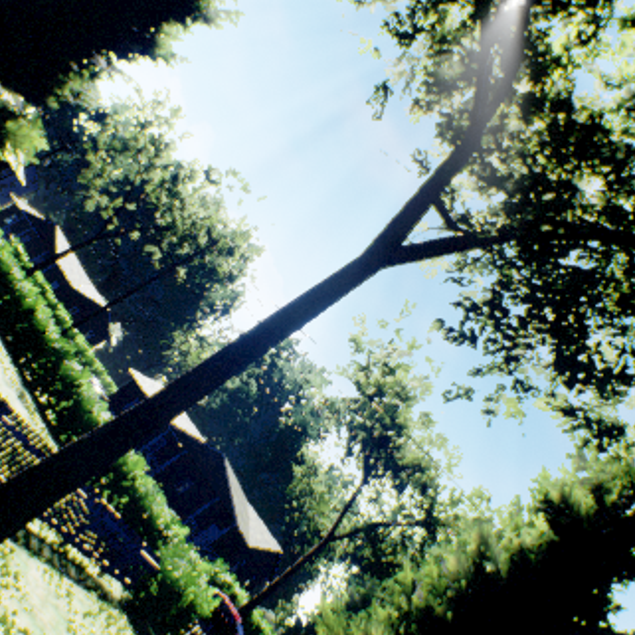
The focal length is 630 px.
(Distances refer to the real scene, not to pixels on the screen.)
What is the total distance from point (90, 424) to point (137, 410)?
15613mm

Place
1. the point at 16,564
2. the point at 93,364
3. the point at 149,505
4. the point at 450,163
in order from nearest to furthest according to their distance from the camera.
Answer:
the point at 16,564 → the point at 450,163 → the point at 149,505 → the point at 93,364

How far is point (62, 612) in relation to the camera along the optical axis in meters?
11.5

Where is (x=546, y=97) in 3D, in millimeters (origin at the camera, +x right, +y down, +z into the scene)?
(5264, -5094, 14917)

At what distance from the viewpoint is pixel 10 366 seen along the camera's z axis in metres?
23.9

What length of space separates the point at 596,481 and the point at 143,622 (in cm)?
1460

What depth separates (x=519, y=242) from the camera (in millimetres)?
10873

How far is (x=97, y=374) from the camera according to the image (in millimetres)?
73218

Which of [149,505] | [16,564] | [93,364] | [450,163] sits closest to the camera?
[16,564]

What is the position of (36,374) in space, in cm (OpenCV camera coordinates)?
(-1182, 239, 2595)

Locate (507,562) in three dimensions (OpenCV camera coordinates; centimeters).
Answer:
(558, 730, 1913)

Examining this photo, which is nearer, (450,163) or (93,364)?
(450,163)

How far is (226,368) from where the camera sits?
1072cm

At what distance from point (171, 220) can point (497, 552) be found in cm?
4931

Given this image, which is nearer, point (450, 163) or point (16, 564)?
point (16, 564)

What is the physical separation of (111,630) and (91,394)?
12.7 metres

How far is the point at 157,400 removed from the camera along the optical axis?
404 inches

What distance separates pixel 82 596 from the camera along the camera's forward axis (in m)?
13.5

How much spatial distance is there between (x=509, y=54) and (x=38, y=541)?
1509 cm

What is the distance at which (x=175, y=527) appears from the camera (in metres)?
22.0

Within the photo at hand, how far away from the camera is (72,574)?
1379 cm

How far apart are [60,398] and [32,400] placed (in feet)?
5.22
